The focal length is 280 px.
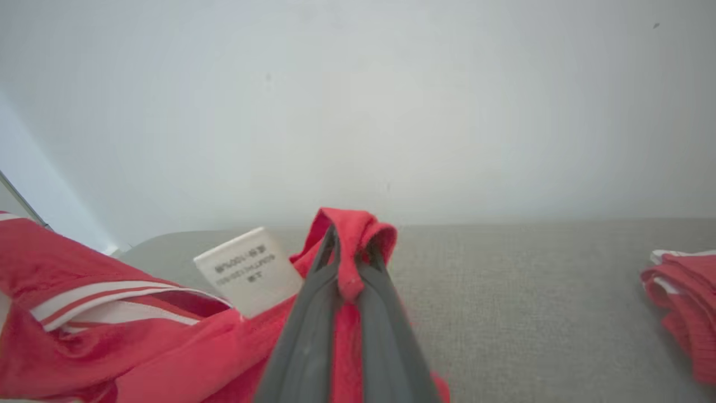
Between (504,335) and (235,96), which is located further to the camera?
(235,96)

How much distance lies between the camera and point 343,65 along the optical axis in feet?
1.55

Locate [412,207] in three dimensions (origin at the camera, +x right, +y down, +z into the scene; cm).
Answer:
(11.4, -3.1, 57.5)

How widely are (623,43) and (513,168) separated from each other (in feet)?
0.70

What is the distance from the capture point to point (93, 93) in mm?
662

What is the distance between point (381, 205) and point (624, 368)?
452 mm

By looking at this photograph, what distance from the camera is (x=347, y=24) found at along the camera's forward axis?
0.44 metres

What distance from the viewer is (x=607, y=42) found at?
0.35 m

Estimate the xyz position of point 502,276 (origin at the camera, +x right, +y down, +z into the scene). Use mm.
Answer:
(156, 58, 296)

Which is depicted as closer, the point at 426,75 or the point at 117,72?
the point at 426,75

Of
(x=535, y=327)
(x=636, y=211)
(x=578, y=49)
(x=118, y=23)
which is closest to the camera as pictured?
(x=535, y=327)

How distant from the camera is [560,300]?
252mm

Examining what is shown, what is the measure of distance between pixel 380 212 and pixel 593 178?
14.97 inches

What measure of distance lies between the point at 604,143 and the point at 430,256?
343 mm

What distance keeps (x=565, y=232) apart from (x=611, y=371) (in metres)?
0.19

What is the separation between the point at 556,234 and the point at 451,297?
172 millimetres

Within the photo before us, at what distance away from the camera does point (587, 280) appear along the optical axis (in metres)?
0.27

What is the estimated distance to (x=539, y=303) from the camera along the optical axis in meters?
0.26

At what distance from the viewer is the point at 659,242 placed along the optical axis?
292 millimetres

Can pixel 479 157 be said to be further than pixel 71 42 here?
No

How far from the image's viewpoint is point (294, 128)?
561mm

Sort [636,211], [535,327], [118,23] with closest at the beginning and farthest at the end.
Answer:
[535,327] < [636,211] < [118,23]

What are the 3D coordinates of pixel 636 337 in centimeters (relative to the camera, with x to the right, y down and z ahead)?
(22.1, 9.2, 20.8)
